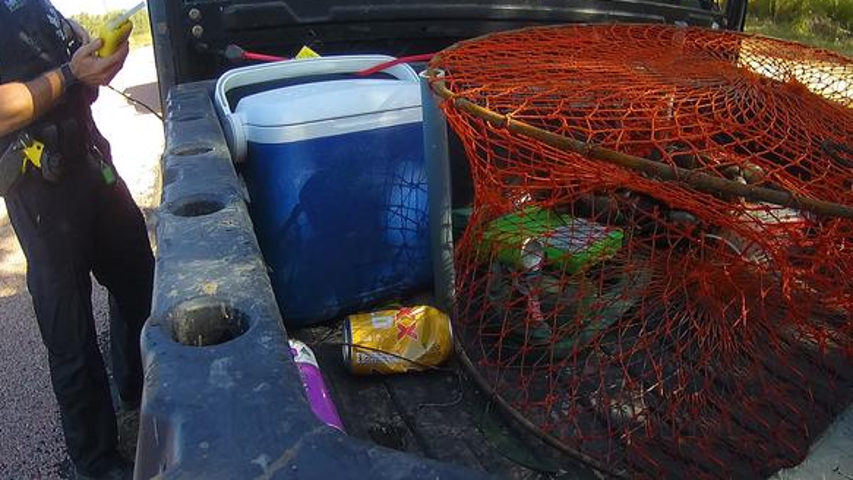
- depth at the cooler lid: 1.52 metres.
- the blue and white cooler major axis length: 0.43 metres.
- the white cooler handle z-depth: 1.78 metres.
